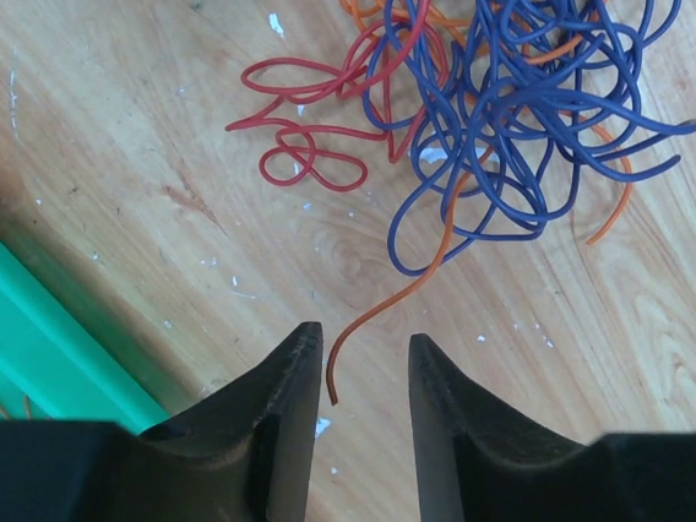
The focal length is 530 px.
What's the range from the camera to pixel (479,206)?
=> 18.2 centimetres
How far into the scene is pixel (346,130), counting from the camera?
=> 17.7 centimetres
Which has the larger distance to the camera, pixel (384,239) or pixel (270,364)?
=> pixel (384,239)
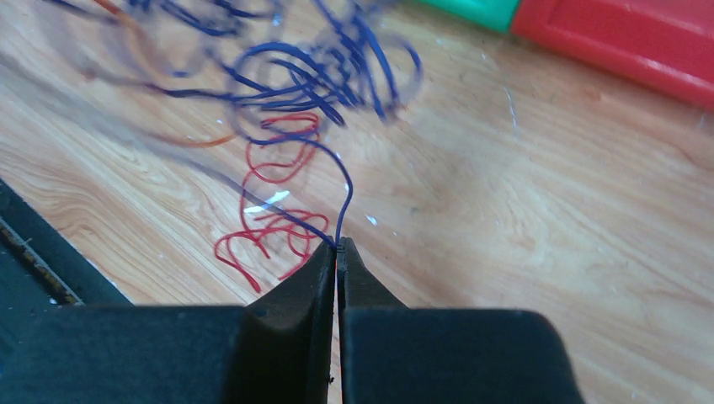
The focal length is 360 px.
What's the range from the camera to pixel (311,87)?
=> 24.4 centimetres
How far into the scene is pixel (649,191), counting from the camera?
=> 18.3 centimetres
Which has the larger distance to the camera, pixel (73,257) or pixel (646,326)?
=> pixel (73,257)
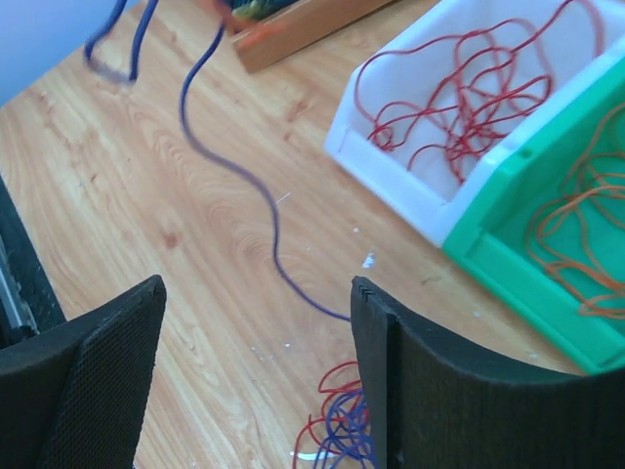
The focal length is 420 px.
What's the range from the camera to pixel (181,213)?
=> 37.5 centimetres
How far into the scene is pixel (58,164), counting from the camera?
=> 43.7 centimetres
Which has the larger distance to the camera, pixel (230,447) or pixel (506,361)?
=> pixel (230,447)
